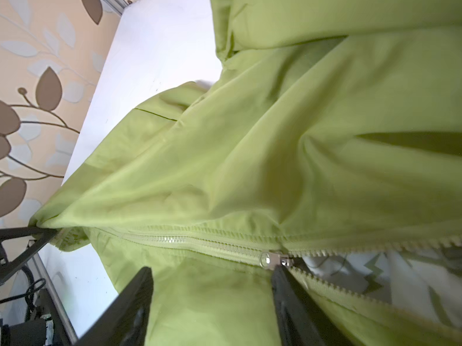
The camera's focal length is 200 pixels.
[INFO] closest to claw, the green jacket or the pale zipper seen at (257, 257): the pale zipper
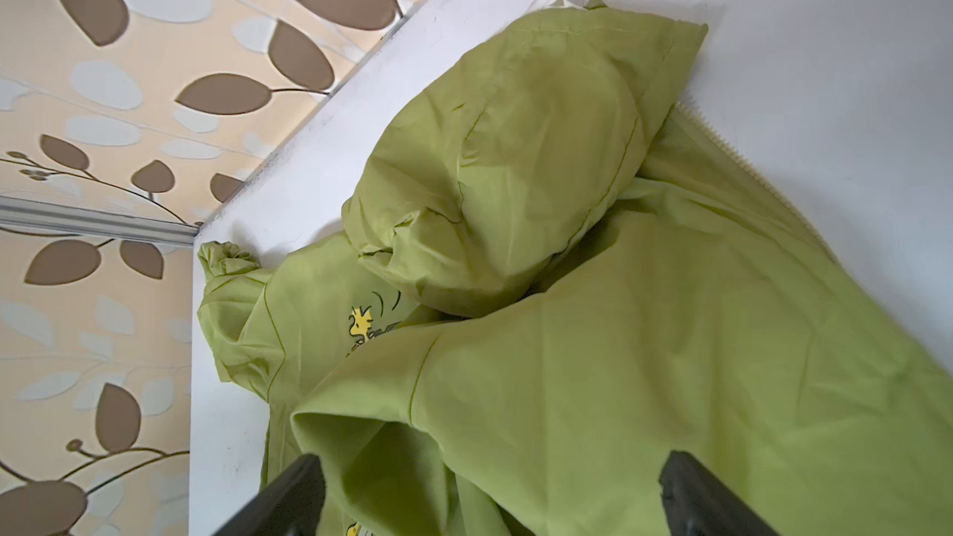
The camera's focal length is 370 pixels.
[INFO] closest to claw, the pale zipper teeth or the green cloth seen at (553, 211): the green cloth
